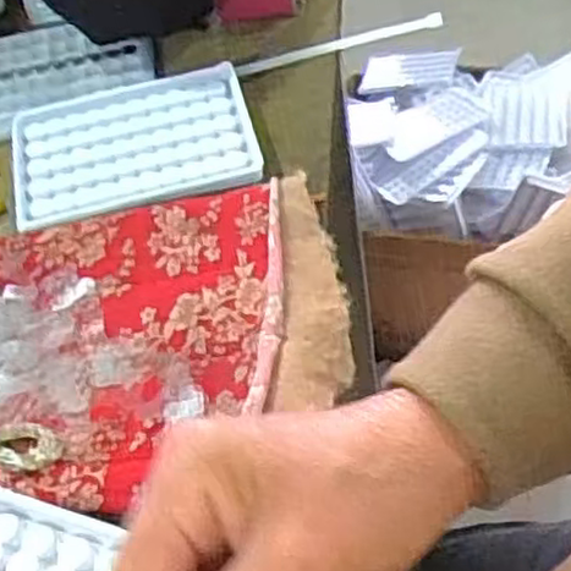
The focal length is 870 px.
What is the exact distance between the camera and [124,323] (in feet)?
1.30

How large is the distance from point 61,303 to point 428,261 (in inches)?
25.24

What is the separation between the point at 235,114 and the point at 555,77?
2.194ft

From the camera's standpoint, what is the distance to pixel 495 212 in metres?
0.96

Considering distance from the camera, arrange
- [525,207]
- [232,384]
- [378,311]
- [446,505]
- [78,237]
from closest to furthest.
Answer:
[446,505] < [232,384] < [78,237] < [525,207] < [378,311]

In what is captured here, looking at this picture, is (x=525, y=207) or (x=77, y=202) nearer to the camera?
(x=77, y=202)

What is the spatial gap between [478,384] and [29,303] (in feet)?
0.79

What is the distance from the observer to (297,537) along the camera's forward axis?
0.739 ft

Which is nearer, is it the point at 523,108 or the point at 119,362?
the point at 119,362

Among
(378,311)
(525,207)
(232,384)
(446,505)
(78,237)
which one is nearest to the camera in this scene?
(446,505)

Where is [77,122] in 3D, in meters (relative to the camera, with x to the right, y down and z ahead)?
(-0.116, -0.091, 0.496)

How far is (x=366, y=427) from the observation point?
0.25 m

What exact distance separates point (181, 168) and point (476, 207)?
0.57 meters

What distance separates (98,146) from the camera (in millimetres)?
481

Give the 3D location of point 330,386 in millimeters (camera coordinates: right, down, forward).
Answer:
(19, 42, 357)

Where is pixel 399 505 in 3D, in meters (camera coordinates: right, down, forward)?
(0.031, 0.061, 0.235)

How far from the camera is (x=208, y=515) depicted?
23.1cm

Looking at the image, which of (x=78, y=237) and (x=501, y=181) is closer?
(x=78, y=237)

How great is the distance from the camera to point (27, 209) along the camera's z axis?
1.494ft

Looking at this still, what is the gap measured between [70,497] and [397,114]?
2.609 feet

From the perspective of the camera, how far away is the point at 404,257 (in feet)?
3.27

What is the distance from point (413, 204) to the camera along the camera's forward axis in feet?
3.18

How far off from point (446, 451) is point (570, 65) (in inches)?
35.68
